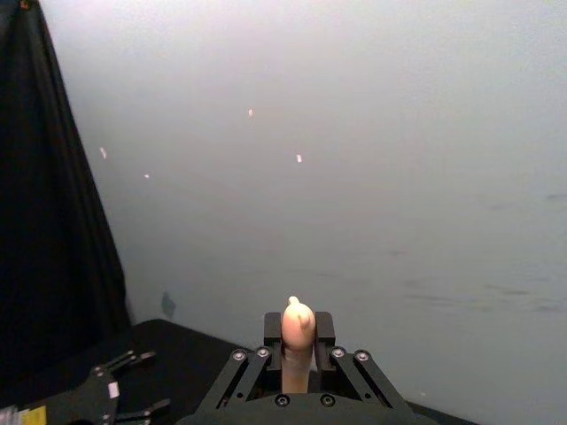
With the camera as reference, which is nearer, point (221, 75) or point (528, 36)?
point (528, 36)

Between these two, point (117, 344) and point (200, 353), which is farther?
point (117, 344)

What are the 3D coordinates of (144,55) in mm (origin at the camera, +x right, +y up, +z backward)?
(-271, 314, -689)

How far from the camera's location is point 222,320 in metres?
0.737

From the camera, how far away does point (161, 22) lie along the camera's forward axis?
0.636 meters

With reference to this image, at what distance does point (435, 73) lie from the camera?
14.79 inches

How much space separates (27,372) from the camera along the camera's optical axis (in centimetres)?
86.3

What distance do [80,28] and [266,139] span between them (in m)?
0.622

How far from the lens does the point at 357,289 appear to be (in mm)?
506

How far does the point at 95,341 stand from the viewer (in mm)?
984

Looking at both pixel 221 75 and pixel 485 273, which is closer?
pixel 485 273

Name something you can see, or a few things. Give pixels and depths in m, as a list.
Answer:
- stirring spoon (297, 345): 0.147 m

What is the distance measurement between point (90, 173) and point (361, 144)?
2.642 feet

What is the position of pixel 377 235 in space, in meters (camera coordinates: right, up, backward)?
(0.129, -0.031, -0.465)

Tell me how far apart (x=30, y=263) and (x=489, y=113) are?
1.019 metres

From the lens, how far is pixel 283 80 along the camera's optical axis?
50.1 centimetres

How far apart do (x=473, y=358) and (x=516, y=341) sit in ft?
0.184

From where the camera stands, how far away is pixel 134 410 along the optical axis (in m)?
0.578
